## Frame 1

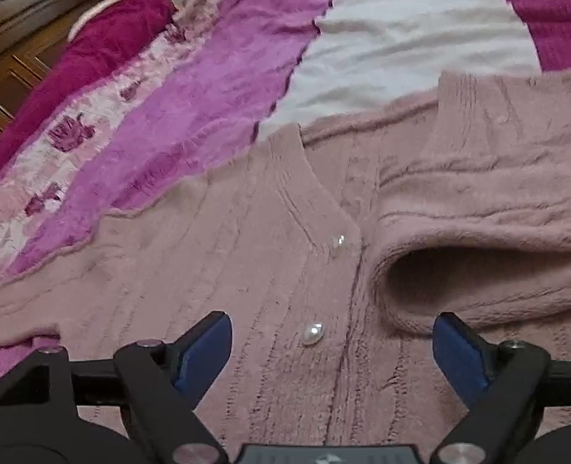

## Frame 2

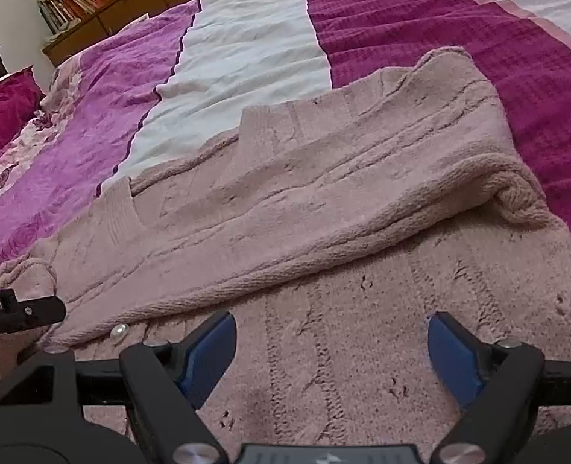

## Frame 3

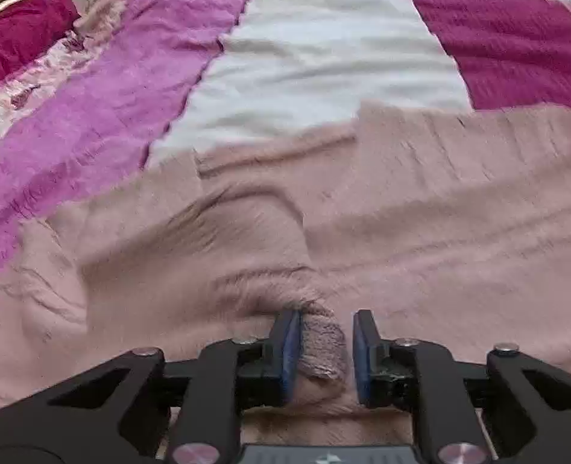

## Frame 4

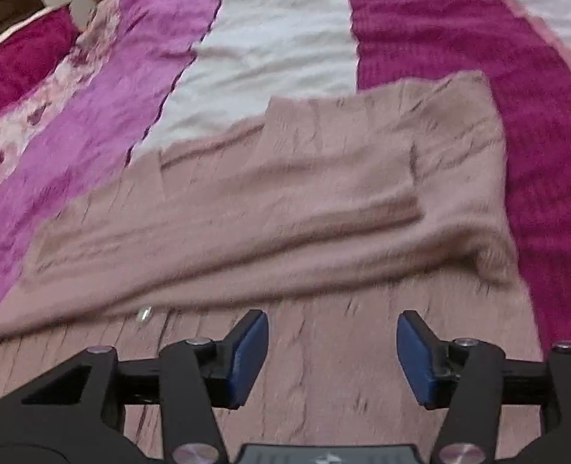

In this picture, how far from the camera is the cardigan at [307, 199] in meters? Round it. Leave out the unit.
0.29
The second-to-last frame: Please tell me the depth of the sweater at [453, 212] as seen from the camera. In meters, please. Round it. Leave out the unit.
0.22
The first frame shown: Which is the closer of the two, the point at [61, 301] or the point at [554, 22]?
point at [554, 22]
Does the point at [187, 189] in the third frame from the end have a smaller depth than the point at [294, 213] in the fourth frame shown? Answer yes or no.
no
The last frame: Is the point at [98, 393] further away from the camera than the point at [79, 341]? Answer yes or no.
no
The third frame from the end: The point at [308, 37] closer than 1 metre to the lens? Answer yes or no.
yes
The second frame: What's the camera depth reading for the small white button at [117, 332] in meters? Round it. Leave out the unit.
0.24
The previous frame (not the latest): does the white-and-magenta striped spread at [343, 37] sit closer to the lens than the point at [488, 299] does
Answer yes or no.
no
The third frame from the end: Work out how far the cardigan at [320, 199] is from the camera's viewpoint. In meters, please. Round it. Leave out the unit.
0.25
